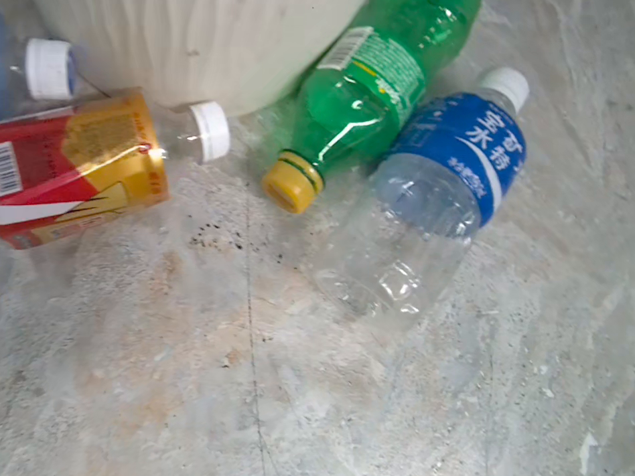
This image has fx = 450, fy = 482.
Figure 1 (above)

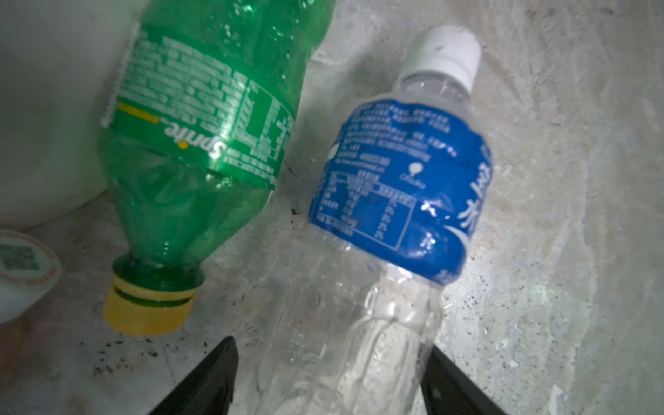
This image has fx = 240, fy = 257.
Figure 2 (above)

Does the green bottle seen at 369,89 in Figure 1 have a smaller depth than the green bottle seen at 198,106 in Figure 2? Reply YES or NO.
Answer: NO
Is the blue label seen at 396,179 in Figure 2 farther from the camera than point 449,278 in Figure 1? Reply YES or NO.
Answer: NO
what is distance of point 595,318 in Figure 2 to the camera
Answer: 14.8 cm
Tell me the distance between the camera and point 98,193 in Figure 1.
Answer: 20.4 cm
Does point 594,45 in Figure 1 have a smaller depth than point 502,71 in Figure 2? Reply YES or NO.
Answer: NO
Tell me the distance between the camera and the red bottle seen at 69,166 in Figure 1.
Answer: 19.4 cm
